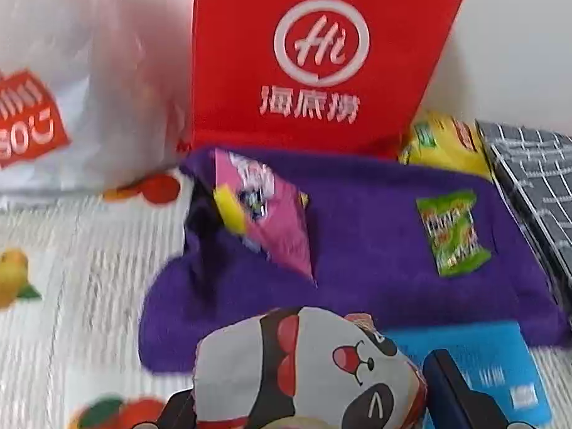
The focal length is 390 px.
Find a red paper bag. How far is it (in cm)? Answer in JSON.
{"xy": [319, 42], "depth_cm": 30.1}
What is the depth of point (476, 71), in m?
0.48
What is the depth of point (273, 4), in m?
0.27
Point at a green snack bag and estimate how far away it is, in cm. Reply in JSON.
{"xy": [453, 230], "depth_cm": 35.3}
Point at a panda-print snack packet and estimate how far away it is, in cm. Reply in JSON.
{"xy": [301, 426], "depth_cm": 7.6}
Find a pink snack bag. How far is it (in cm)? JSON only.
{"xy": [268, 225], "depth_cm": 29.4}
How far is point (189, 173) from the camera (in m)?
0.35
